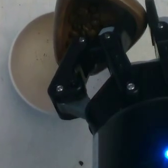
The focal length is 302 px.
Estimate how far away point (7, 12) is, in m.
0.383
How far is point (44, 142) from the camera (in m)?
0.403
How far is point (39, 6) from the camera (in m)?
0.387
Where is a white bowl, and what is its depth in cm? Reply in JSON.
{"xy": [32, 66], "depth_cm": 38.2}
